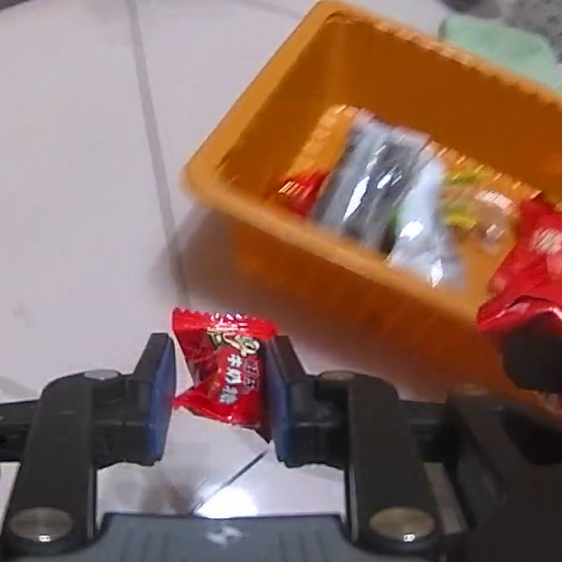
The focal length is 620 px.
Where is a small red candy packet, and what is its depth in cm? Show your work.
Position in the image: (219, 345)
Edge pixels: (212, 418), (226, 313)
Size in pixels = sqrt((226 - 212)^2 + (418 - 313)^2) = 106 px
Real size: about 2.8 cm
Depth = focal length * real size / size in pixels = 620 * 2.8 / 106 = 16.4 cm
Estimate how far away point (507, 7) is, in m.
0.602
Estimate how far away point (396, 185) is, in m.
0.327
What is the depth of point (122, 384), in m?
0.108
